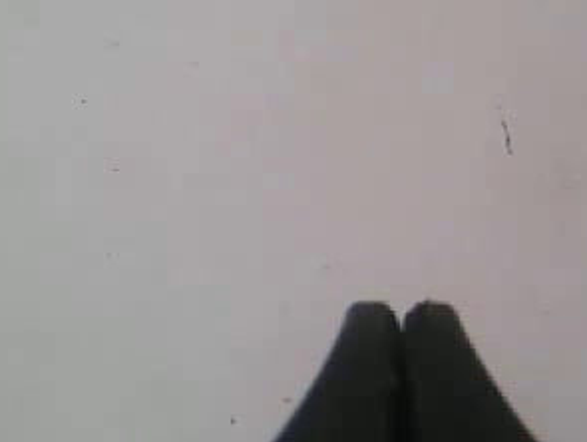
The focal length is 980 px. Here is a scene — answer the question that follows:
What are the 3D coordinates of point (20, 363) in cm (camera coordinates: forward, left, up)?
(36.3, 9.4, -4.9)

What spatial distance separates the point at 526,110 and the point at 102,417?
26.7cm

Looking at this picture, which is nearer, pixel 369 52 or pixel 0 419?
pixel 0 419

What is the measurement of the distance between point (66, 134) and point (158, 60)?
3.08 inches

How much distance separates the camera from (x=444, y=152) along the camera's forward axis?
46.5 cm

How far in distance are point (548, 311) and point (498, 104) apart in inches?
5.87

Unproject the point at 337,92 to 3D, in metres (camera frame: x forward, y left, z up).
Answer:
(0.505, -0.022, 0.066)

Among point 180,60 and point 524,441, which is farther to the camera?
point 180,60

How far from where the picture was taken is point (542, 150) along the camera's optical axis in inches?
18.47

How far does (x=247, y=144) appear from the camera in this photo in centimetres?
46.7

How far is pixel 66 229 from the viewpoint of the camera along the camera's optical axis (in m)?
0.417

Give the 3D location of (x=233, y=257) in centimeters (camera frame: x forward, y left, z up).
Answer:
(40.7, 2.4, -1.5)

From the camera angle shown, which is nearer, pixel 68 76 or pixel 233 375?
pixel 233 375

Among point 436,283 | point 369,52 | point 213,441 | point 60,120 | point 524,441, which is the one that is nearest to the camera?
point 524,441

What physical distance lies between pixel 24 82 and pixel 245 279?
0.597 ft

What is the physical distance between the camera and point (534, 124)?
1.599ft

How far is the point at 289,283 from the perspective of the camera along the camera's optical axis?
0.395m

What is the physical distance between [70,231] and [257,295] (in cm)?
8.5

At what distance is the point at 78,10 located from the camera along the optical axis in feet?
1.850

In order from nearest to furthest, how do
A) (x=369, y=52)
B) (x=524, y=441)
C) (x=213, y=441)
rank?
(x=524, y=441)
(x=213, y=441)
(x=369, y=52)

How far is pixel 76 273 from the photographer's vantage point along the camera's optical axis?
1.306 feet

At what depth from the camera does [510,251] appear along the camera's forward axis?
1.351 feet

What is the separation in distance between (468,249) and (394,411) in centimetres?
32.7
